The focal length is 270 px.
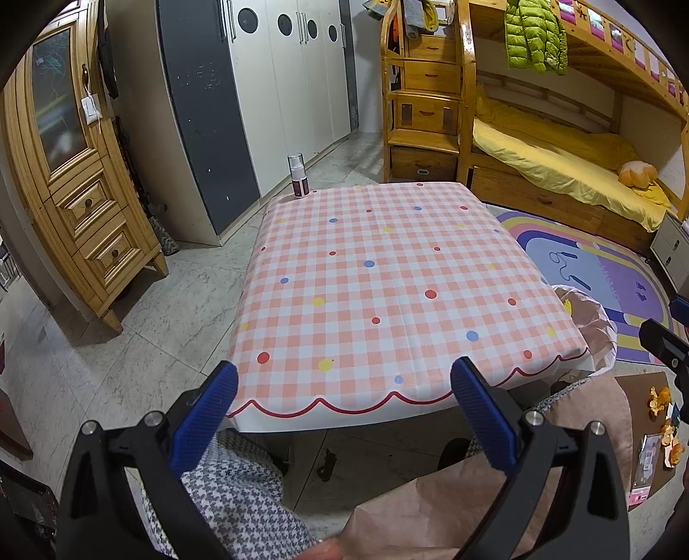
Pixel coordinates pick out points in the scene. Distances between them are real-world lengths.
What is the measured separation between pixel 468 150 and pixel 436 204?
3.307ft

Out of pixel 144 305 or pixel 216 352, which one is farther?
pixel 144 305

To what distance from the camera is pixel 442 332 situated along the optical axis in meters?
0.286

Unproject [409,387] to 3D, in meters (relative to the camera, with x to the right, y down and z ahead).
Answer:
(0.065, 0.095, 0.244)

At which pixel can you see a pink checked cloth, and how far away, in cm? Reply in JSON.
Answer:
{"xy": [388, 280], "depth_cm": 35.0}

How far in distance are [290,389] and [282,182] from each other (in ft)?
5.121

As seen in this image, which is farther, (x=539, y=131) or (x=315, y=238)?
(x=539, y=131)

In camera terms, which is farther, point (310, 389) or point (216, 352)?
point (216, 352)

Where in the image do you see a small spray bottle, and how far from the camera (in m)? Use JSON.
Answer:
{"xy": [298, 175], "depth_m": 0.514}

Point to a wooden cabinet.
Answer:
[73,172]

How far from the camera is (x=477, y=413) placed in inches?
3.21

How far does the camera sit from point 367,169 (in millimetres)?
1723

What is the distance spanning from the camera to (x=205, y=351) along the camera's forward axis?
0.796 meters

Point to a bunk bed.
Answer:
[560, 151]

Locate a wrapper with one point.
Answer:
(644, 470)

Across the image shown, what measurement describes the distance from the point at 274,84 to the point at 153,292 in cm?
130.5

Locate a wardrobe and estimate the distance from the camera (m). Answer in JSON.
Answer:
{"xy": [267, 86], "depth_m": 1.113}

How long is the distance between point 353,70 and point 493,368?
2.923m

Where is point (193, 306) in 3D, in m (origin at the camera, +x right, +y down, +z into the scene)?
(-0.600, 0.058, 0.945)

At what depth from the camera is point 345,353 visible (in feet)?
0.914

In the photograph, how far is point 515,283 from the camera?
0.327 metres

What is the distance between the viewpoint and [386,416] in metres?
0.239

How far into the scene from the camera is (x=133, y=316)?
0.923 metres
